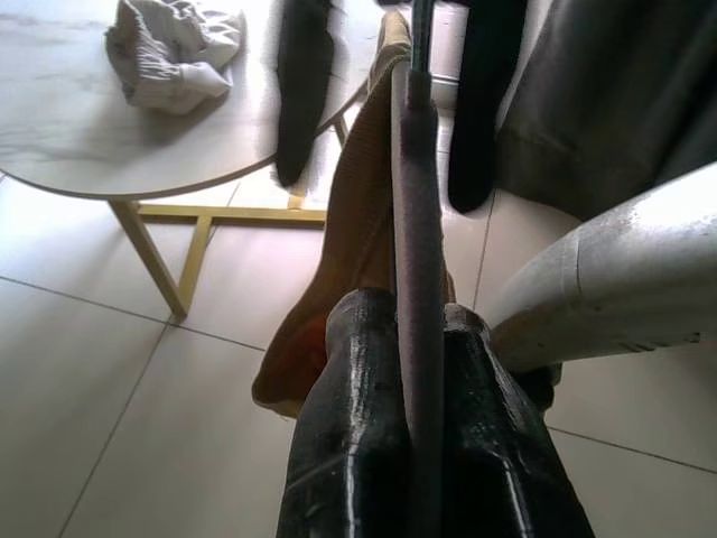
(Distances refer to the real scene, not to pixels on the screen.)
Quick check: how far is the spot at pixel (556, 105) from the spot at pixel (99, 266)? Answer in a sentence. The distance separating the spot at pixel (556, 105) and the spot at pixel (99, 266) is roughly 93 cm.
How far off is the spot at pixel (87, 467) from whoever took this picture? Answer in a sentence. The spot at pixel (87, 467) lies at roughly 77 cm from the camera.
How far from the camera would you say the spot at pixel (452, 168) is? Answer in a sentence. In camera coordinates, the spot at pixel (452, 168) has a depth of 13 cm.
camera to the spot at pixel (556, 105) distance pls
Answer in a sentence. Relative to the camera, the spot at pixel (556, 105) sits at a depth of 82 cm.
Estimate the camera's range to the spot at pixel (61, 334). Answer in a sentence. The distance between the lens and the spot at pixel (61, 334) is 84 cm.
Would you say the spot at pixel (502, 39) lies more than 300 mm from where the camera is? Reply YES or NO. NO
